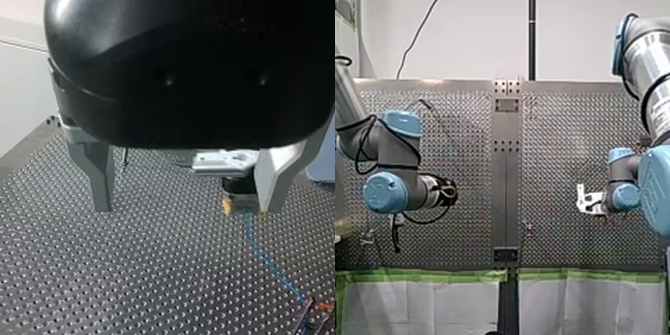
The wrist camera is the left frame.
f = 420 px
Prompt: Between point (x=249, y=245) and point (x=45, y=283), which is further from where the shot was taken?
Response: point (x=249, y=245)

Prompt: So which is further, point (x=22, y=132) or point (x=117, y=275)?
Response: point (x=22, y=132)

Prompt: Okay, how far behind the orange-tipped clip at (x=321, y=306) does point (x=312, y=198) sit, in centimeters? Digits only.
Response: 30.5

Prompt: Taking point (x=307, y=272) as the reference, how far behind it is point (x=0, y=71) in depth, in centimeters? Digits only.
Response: 85.9

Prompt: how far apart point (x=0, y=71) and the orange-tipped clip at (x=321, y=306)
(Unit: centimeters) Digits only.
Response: 141.9

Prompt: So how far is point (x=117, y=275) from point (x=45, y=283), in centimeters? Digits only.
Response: 11.4

